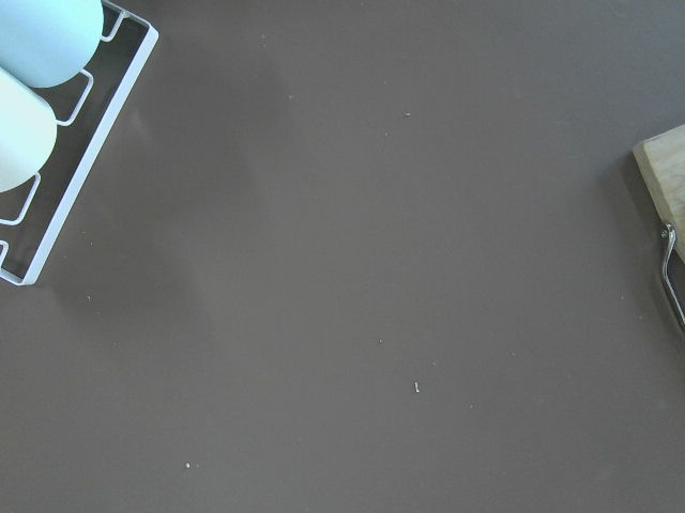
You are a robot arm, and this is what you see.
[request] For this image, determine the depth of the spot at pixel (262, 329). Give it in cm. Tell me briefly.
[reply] In camera coordinates, the spot at pixel (262, 329) has a depth of 38.3 centimeters.
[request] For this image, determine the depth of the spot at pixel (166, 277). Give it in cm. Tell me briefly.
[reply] In camera coordinates, the spot at pixel (166, 277) has a depth of 38.9 centimeters.
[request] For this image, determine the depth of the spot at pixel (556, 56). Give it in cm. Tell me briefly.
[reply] In camera coordinates, the spot at pixel (556, 56) has a depth of 37.2 centimeters.
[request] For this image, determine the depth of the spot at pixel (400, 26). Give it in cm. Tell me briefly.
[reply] In camera coordinates, the spot at pixel (400, 26) has a depth of 38.0 centimeters.
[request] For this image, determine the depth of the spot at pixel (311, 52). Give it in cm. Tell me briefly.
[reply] In camera coordinates, the spot at pixel (311, 52) has a depth of 38.4 centimeters.
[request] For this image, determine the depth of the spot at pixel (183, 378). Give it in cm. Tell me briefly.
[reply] In camera coordinates, the spot at pixel (183, 378) has a depth of 38.7 centimeters.
